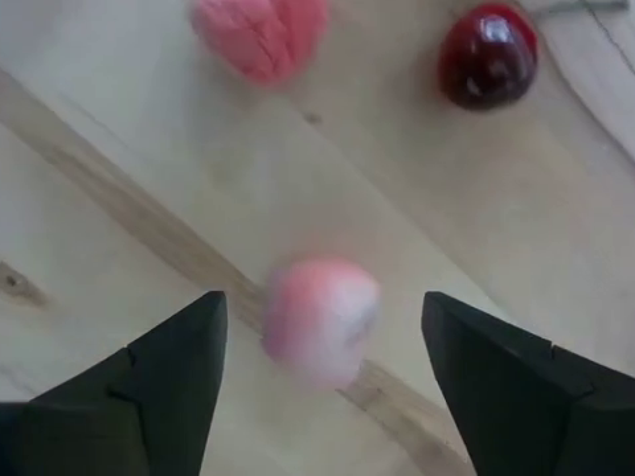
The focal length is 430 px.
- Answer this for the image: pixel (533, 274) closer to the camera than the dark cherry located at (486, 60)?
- No
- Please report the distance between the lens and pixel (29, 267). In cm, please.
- Approx. 12.4 centimetres
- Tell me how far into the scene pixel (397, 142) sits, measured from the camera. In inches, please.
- Approx. 4.8 inches
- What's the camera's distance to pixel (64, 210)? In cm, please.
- Approx. 12.1 centimetres
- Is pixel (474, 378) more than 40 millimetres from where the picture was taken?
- Yes
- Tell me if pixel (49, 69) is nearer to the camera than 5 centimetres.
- No
